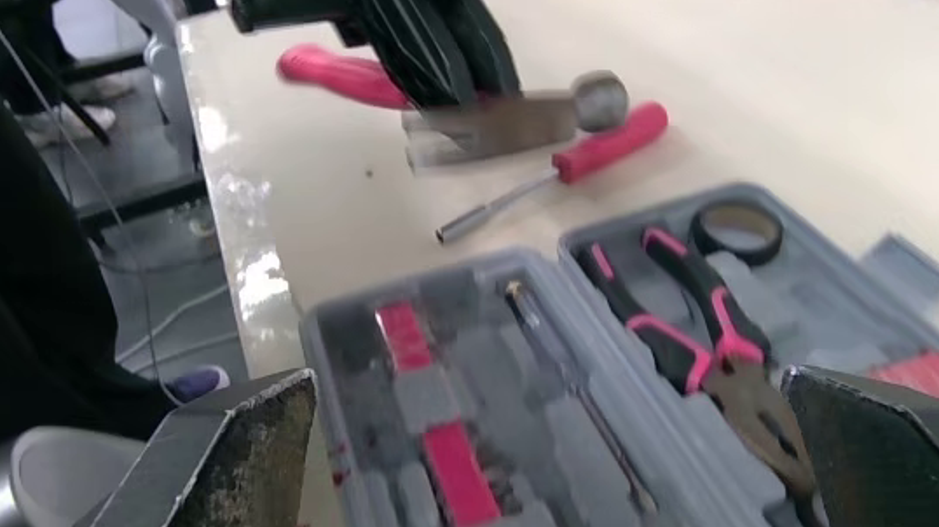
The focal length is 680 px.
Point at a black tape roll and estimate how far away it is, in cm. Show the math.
Location: (723, 217)
Edges: (691, 219), (781, 241)
Apparent span = √((781 - 691)² + (241 - 219)²) = 93 px
Actual span ≈ 4.3 cm
Depth = focal length × actual span / apparent span = 680 × 4.3 / 93 = 31.4 cm
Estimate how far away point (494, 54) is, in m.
0.229
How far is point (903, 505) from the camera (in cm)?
7.4
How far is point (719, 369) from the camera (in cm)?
27.4
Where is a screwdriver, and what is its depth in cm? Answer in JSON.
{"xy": [599, 149], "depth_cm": 39.5}
